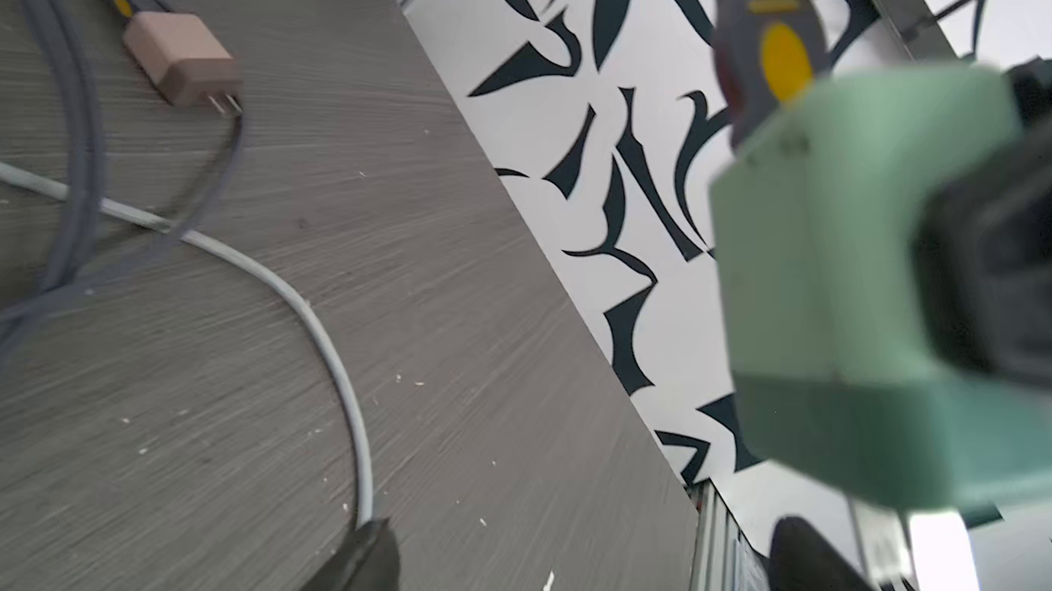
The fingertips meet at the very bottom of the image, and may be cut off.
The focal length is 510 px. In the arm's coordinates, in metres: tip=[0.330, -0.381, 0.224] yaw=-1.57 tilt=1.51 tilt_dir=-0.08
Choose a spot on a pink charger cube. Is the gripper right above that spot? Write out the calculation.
Pink charger cube: at (182, 59)
Spot straight below the gripper: below the image
Error right in the image ~ -0.163 m
Error up in the image ~ 0.255 m
Image right, in the arm's axes = (cos(yaw), sin(yaw)) = (cos(-1.57), sin(-1.57)) = (0.001, -1.000)
Image up, in the arm's axes = (-sin(yaw), cos(yaw)) = (1.000, 0.001)
Move = error right * image right + error up * image up = -0.163 * (0.001, -1.000) + 0.255 * (1.000, 0.001) = (0.255, 0.163) m
Target = tip + move = (0.330, -0.381) + (0.255, 0.163) = (0.585, -0.218) m
Length of the move = sqrt(0.255**2 + 0.163**2) = 0.303 m
Lined up (within 0.02 m)? 0.303 >= 0.02, so no
